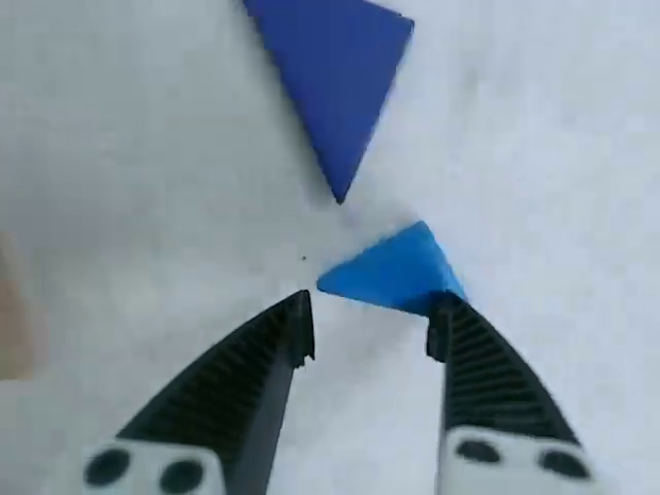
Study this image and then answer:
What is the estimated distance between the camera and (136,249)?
13.7 centimetres

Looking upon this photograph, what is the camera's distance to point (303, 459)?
0.16 meters

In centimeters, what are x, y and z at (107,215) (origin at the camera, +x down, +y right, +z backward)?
(-0.9, -6.7, -13.4)

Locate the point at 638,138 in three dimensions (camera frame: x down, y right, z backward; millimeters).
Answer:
(-29, 80, -125)

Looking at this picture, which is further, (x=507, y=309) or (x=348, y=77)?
(x=507, y=309)

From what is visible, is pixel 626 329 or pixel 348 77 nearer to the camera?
pixel 348 77

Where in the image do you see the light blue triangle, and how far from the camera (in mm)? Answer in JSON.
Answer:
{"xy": [387, 274], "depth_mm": 129}

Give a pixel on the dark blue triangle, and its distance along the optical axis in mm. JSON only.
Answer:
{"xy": [335, 72], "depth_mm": 117}

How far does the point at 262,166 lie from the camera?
13.0cm

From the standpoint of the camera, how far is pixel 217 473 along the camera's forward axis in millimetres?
73

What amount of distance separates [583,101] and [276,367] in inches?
4.09

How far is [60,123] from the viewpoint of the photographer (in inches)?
5.02

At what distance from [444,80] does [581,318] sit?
0.264 ft

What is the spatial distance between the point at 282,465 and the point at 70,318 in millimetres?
83

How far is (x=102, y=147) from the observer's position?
0.13 m

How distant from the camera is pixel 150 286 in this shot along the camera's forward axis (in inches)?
5.50

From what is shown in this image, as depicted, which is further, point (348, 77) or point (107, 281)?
point (107, 281)

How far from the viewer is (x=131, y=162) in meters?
0.13

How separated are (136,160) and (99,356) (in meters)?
0.06
